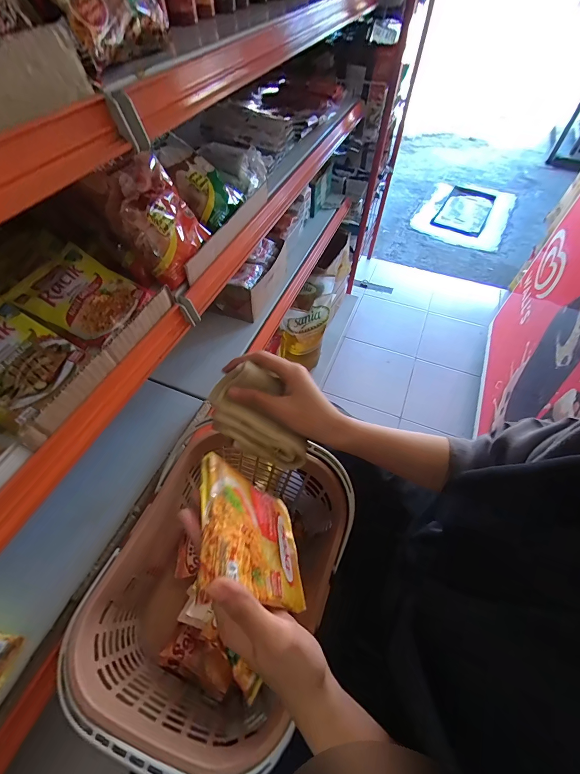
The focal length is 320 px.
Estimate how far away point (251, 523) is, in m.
0.269
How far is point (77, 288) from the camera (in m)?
0.367
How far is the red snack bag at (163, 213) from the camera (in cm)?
41.0
